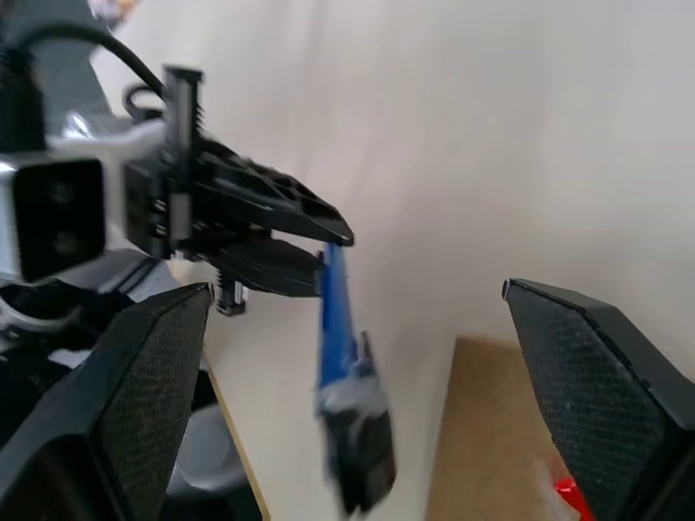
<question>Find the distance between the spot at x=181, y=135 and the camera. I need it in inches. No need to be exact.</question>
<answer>6 inches</answer>
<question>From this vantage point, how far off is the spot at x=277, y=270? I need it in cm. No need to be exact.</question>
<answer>16 centimetres</answer>
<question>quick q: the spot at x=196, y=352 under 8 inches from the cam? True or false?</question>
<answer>True</answer>
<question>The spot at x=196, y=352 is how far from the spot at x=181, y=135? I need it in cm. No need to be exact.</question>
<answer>10 centimetres</answer>
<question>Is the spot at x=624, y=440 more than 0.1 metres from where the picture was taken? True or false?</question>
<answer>False</answer>
